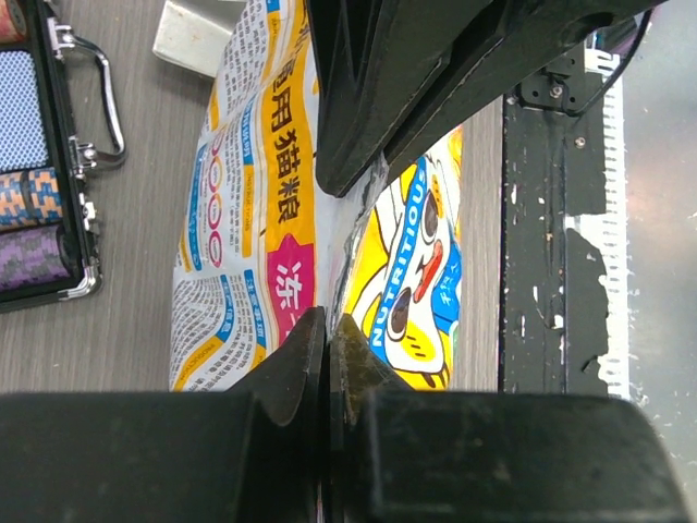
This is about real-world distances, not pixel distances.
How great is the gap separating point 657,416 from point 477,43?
1.585 ft

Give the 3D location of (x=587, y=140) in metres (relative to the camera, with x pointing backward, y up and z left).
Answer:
(-0.471, 0.120, -0.236)

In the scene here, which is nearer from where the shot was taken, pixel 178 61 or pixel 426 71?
pixel 426 71

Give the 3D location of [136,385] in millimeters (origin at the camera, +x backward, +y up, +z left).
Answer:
(-360, -97, 166)

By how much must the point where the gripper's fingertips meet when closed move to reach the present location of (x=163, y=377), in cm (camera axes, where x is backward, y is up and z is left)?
(-21.6, -7.3, 13.7)

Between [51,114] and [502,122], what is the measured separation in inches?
15.29

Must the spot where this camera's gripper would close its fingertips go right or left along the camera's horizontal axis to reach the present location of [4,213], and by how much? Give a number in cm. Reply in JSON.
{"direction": "left", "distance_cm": 23.1}

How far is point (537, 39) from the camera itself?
8.8 centimetres

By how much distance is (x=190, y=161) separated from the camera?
391mm

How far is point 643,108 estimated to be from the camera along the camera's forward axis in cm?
49.1

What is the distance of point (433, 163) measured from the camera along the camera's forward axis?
222mm

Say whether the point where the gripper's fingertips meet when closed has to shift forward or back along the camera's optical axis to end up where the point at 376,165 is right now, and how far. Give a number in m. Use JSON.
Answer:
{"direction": "back", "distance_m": 0.025}

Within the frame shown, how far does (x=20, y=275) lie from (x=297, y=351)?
30.2cm

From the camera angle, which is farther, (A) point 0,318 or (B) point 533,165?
(B) point 533,165

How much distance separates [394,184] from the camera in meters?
0.190

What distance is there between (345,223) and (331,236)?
0.011 meters

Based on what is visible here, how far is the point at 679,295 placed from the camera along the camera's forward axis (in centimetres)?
47.0

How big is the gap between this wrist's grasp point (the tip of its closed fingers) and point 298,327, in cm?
2.4

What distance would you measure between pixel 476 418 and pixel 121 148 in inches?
15.81

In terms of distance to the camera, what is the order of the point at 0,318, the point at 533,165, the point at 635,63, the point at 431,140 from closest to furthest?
1. the point at 431,140
2. the point at 0,318
3. the point at 533,165
4. the point at 635,63

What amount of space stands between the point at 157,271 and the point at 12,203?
0.110 meters

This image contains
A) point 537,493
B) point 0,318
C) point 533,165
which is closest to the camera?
point 537,493

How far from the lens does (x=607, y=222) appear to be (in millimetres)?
464

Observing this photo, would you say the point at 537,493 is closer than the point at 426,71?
Yes

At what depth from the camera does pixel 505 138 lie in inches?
17.94

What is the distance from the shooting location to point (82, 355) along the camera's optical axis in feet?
1.163

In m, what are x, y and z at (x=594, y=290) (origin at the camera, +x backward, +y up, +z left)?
(-0.451, -0.027, -0.232)
